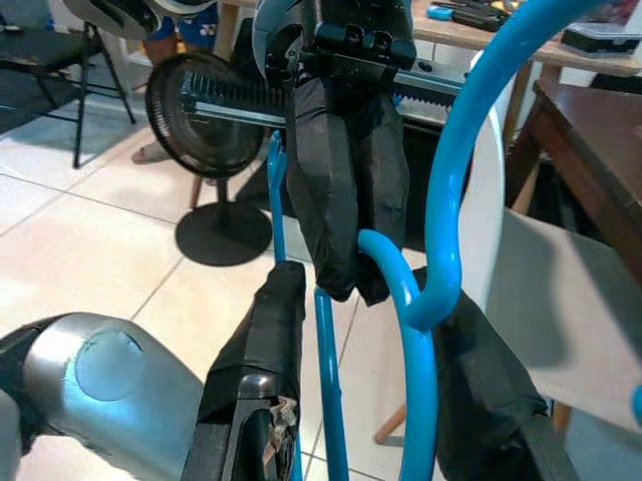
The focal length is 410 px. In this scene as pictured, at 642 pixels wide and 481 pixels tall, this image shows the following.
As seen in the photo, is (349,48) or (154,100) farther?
(154,100)

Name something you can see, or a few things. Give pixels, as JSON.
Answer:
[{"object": "hook", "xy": [441, 200]}]

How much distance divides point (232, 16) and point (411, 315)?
1.157 meters

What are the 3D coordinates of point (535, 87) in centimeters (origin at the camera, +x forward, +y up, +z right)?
(80.9, 29.2, 42.8)

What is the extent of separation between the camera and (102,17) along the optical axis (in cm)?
20.1

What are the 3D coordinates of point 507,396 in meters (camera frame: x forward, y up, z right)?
(0.065, -0.026, 0.030)

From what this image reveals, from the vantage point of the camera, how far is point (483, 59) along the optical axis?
0.198ft

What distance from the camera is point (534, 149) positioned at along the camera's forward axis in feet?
2.719

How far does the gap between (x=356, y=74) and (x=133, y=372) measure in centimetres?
28.0

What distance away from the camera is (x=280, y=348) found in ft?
0.239

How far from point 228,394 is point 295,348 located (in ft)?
0.051

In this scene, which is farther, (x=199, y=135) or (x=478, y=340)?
(x=199, y=135)

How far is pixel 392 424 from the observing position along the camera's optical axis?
2.854 ft

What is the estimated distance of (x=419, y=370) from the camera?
0.067 meters

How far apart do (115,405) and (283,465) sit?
0.283 m

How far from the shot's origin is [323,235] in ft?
0.330

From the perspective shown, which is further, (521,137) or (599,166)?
(521,137)

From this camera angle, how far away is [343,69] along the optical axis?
138 millimetres
